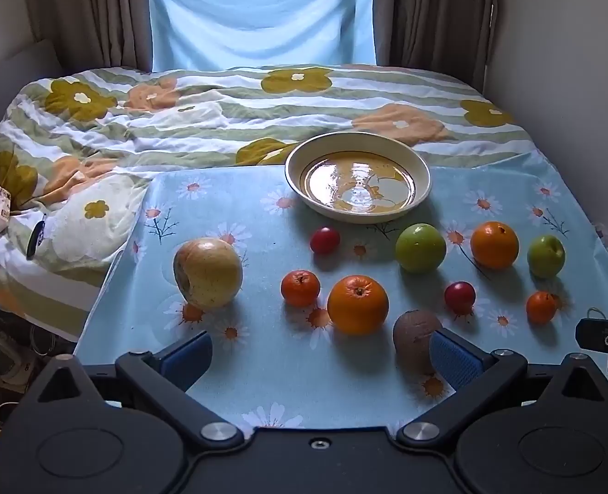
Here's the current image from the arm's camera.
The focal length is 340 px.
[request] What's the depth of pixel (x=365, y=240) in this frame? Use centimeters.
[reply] Approximately 40.1 cm.
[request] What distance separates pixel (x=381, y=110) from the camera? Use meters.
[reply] Depth: 1.010 m.
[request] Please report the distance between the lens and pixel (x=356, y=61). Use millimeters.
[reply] Pixel (x=356, y=61) sits about 1557 mm away.
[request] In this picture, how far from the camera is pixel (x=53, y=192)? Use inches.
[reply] Maybe 31.1 in.
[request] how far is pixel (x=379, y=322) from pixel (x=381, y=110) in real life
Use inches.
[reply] Somewhere around 34.9 in.
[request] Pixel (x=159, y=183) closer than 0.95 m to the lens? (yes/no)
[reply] Yes.
